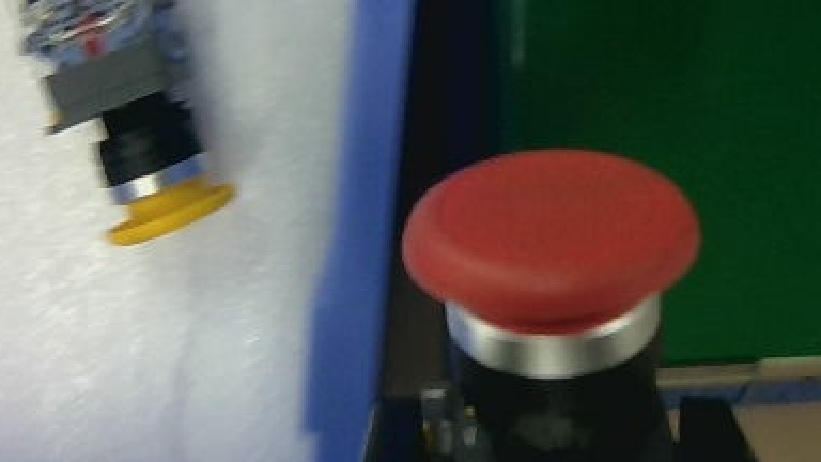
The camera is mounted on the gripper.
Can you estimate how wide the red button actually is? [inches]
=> ~1.7 inches.
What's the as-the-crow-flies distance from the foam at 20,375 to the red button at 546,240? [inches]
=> ~9.5 inches.
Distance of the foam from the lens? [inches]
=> ~12.3 inches.
